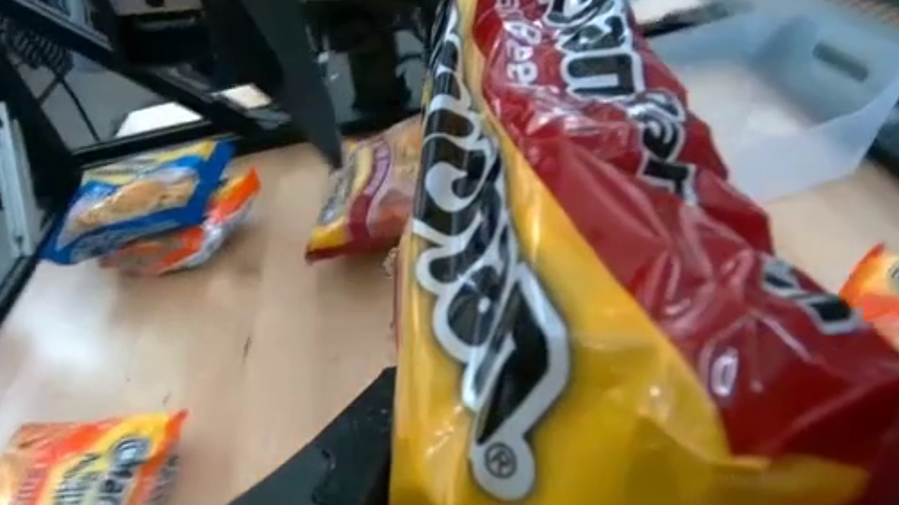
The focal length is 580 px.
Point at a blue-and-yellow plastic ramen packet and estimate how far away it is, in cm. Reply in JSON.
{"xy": [145, 193], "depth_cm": 45.8}
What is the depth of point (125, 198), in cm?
45.7
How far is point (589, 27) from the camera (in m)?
0.089
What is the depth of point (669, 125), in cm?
7.7
